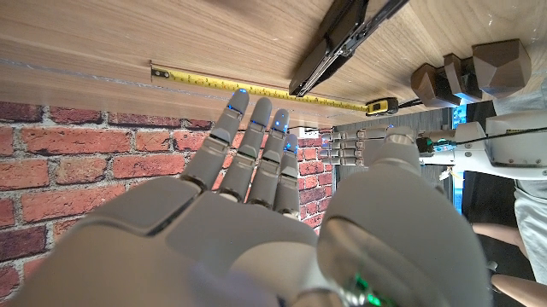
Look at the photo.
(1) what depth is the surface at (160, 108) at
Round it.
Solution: Approx. 49 centimetres
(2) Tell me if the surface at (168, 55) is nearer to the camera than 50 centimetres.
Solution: Yes
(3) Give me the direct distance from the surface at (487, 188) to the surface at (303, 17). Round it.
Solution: Approx. 201 centimetres
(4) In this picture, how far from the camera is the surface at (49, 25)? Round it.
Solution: Approx. 19 centimetres
